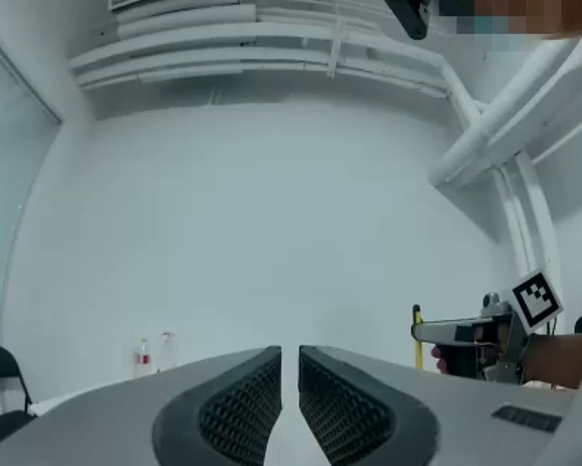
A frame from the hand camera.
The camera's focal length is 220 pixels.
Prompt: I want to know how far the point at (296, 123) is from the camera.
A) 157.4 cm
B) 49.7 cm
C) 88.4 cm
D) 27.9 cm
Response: A)

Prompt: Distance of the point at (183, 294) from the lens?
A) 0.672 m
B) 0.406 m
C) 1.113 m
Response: C)

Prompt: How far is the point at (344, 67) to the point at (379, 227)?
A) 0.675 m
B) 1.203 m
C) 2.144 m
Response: B)

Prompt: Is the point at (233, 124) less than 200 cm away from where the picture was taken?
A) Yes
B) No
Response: A)

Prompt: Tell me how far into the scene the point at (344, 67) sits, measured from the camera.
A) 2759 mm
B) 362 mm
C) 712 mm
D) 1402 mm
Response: D)

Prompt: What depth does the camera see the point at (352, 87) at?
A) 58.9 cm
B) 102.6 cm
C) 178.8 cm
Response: C)

